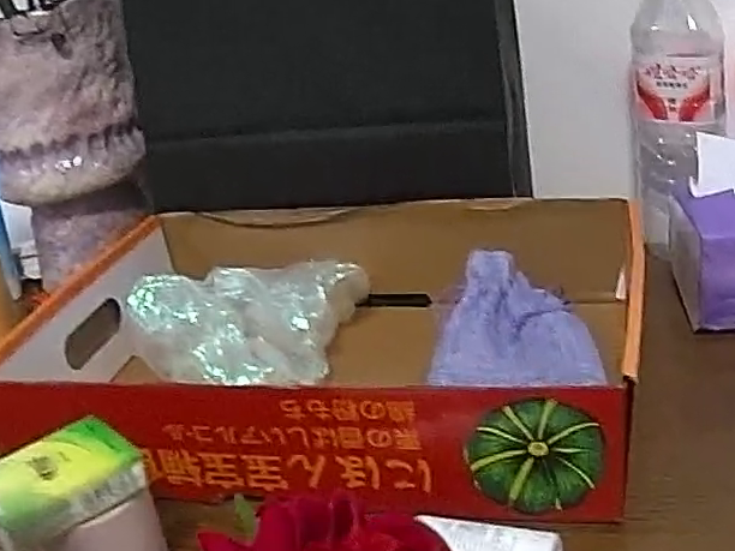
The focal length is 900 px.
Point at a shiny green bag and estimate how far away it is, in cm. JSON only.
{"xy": [243, 322], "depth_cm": 50.9}
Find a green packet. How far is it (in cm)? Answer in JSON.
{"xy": [57, 480], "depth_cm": 34.3}
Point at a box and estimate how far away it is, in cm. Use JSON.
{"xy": [303, 454], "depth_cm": 39.9}
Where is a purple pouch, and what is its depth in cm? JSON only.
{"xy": [513, 322], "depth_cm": 50.2}
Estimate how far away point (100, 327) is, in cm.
55.4
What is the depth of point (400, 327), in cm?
57.3
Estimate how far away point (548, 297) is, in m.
0.505
